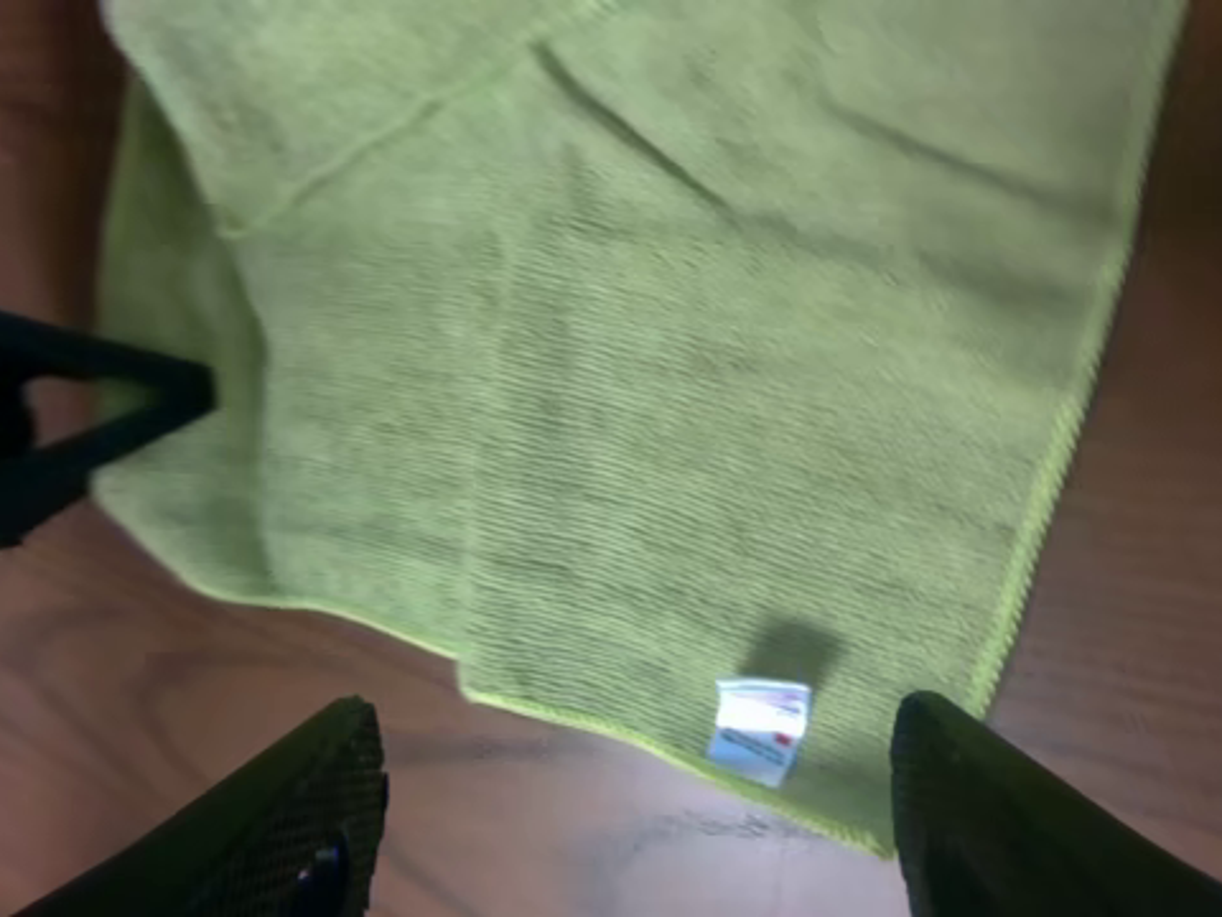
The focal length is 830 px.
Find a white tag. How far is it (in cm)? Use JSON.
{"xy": [762, 722], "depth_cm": 20.7}
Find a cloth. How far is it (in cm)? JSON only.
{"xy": [630, 276], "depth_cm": 21.3}
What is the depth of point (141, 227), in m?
0.304
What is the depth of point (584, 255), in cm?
21.9
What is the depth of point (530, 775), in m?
0.243
